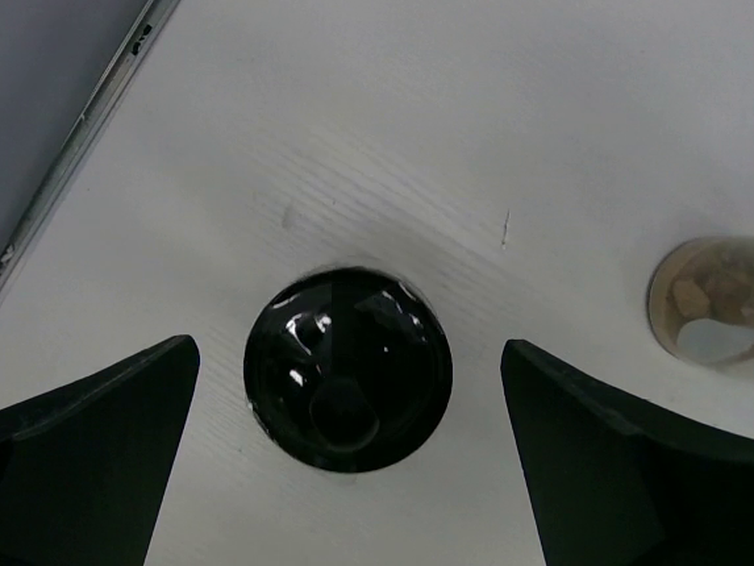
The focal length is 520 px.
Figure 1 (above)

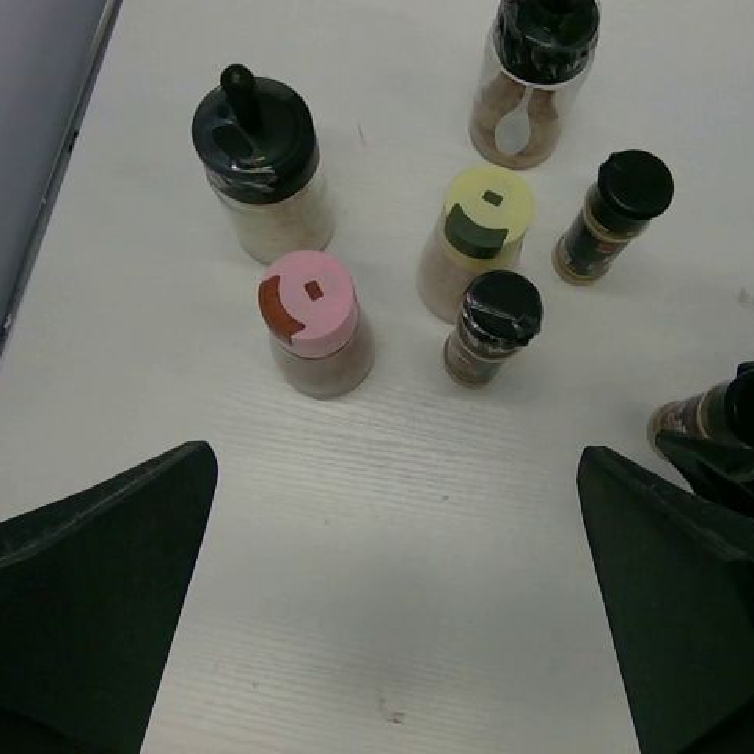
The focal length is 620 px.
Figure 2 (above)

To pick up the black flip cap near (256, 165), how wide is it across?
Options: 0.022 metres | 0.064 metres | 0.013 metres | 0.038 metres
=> 0.064 metres
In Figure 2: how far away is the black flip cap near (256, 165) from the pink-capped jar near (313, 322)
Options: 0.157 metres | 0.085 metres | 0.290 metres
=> 0.085 metres
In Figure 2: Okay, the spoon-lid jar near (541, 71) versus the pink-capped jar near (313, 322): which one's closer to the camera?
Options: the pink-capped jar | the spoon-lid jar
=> the pink-capped jar
